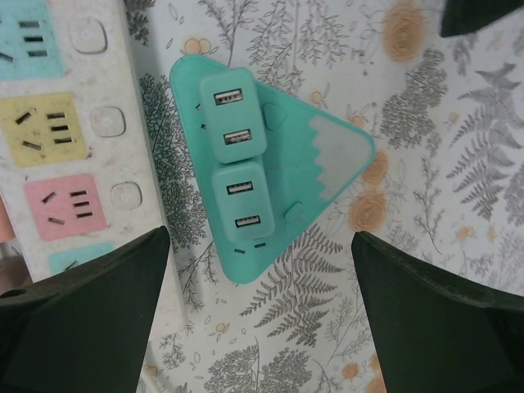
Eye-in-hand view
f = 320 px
<question>If someone meant to list the white power strip and the plug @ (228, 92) from right to left but mistakenly went left to right, which would they name first, the white power strip or the plug?</question>
<answer>the white power strip</answer>
<question>If you faced the camera, which of your ears, left or right, would be nearer to the white power strip?</question>
<answer>right</answer>
